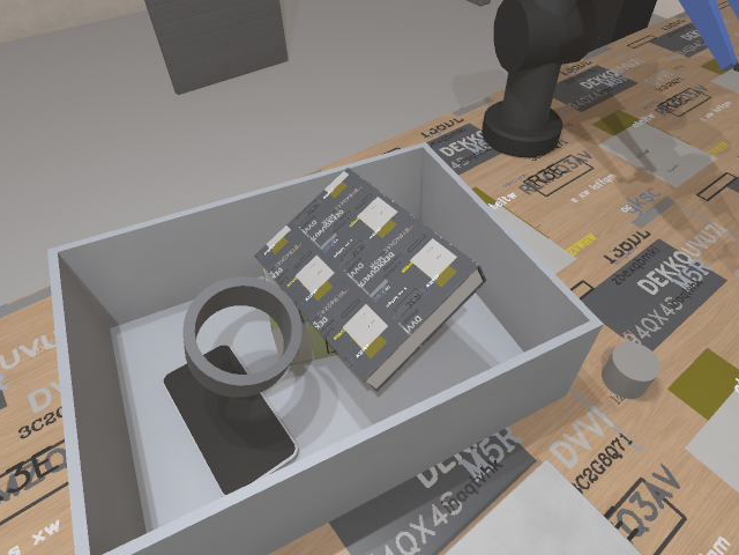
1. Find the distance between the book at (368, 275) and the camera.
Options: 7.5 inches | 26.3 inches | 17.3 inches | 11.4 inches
17.3 inches
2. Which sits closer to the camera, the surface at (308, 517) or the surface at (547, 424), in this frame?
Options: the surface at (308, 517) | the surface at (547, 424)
the surface at (308, 517)
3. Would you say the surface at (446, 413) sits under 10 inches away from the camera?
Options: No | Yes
No
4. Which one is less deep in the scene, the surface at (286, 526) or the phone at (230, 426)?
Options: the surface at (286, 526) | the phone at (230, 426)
the surface at (286, 526)
